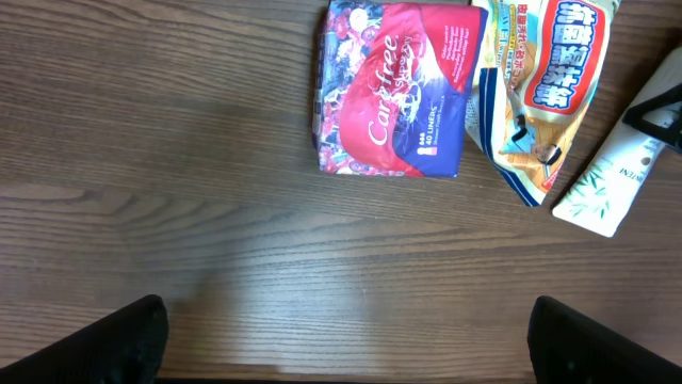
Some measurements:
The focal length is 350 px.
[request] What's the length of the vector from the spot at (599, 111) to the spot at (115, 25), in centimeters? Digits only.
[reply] 44.8
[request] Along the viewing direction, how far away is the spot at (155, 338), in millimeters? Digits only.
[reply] 87
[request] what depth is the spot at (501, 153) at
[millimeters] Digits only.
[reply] 269
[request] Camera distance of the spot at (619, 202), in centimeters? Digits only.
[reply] 34.8
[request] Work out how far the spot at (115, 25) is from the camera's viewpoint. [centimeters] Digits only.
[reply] 27.2
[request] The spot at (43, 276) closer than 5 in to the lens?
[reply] nope
